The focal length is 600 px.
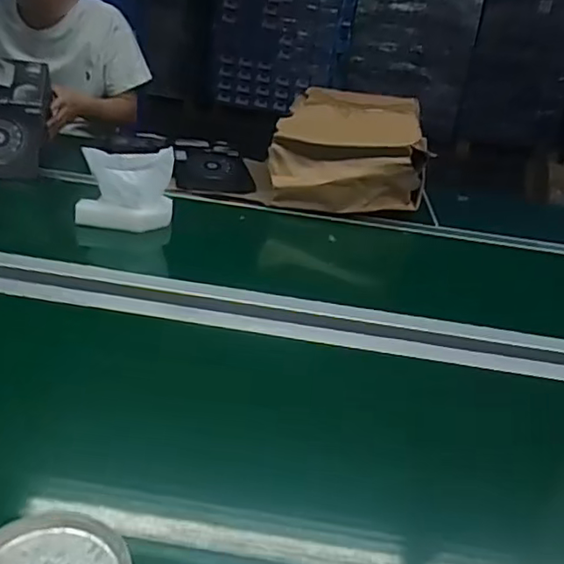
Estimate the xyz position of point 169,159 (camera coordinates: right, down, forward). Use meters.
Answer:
(-0.208, -0.226, 1.117)

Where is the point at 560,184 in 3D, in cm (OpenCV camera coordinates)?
(107.1, -37.6, 232.5)

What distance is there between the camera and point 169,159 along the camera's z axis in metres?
1.117

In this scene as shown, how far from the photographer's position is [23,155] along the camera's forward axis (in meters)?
1.251

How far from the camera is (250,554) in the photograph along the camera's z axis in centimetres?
52.9

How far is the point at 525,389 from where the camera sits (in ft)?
2.550

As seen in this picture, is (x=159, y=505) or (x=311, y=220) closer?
(x=159, y=505)

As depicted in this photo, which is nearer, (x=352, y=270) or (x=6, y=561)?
(x=6, y=561)

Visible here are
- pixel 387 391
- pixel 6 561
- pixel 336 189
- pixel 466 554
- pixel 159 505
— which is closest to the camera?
pixel 6 561

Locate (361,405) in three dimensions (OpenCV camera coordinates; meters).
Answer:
(0.118, 0.183, 0.898)

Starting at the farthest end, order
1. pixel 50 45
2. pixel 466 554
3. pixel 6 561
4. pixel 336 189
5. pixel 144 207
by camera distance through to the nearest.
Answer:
1. pixel 50 45
2. pixel 336 189
3. pixel 144 207
4. pixel 466 554
5. pixel 6 561

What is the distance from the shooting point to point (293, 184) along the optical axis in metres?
1.235

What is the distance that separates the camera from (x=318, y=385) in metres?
0.924

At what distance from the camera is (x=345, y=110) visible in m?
1.334

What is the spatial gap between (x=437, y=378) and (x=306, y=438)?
0.710 feet

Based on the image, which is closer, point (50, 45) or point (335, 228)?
point (335, 228)

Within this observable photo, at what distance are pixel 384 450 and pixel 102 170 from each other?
685 millimetres

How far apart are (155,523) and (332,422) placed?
1.352 ft

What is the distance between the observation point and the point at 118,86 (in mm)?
1621

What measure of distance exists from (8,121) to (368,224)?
2.571ft

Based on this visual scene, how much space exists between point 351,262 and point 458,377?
483 millimetres

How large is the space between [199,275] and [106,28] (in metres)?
0.768

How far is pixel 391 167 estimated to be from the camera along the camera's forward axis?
1.214 meters
